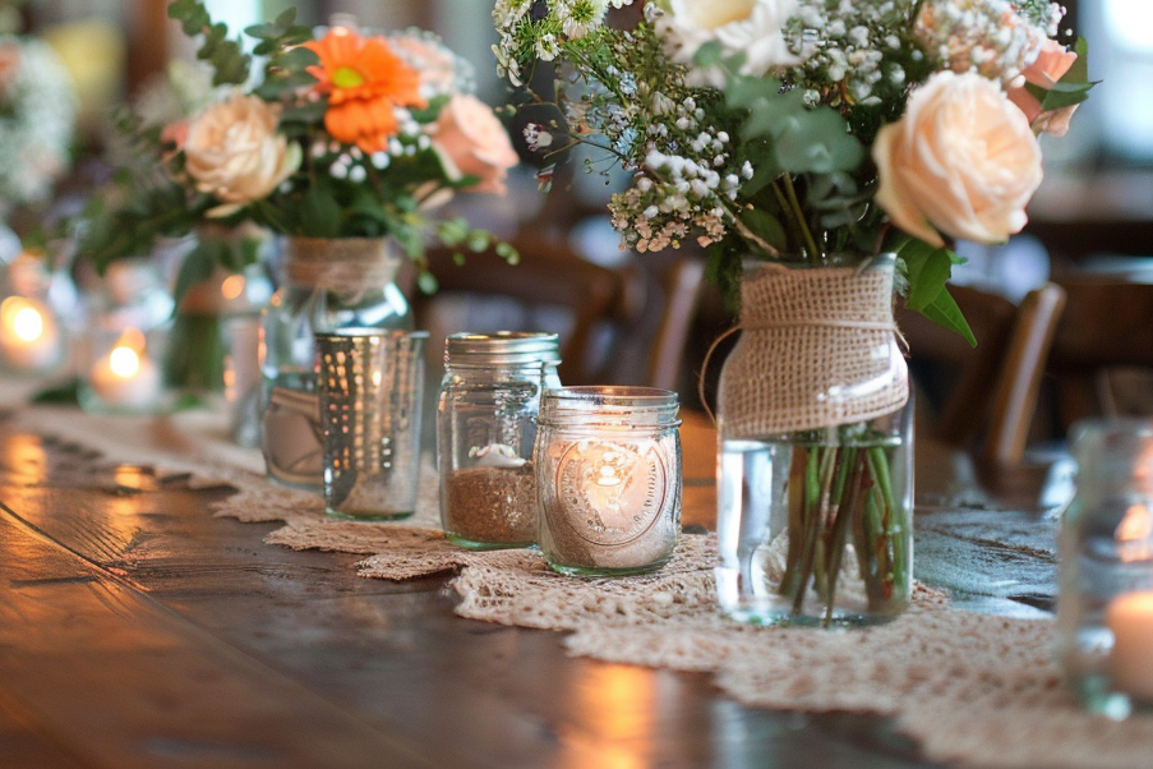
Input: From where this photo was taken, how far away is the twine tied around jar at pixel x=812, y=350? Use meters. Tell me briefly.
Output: 1.33 m.
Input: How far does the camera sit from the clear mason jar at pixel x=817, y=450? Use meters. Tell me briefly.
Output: 1.32 m or so.
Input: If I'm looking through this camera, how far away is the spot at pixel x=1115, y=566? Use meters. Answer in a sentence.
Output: The depth is 1.18 m.
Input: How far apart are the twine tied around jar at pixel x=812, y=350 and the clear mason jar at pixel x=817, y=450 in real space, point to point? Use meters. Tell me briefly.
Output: About 0.05 m, straight-line.
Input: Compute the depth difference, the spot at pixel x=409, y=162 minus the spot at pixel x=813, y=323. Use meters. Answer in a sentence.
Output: The spot at pixel x=409, y=162 sits 0.55 m further back.
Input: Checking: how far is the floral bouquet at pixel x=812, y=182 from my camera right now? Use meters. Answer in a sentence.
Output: It's 1.34 m away.
